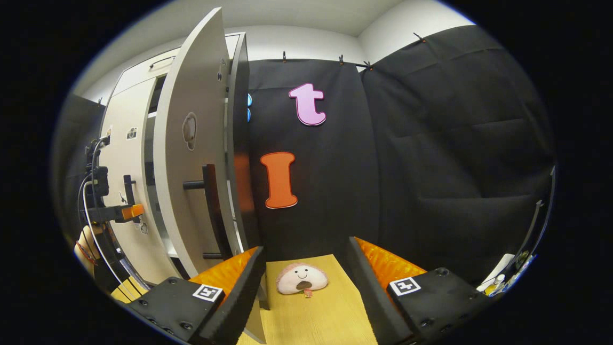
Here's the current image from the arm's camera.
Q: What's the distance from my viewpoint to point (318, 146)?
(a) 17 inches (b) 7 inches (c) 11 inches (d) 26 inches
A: (c) 11 inches
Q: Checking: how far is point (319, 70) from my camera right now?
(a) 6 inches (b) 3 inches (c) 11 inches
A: (c) 11 inches
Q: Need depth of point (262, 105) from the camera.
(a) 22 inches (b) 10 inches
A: (b) 10 inches
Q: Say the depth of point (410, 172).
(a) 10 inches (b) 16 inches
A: (a) 10 inches
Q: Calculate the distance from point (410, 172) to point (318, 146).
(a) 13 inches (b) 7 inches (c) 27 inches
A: (b) 7 inches
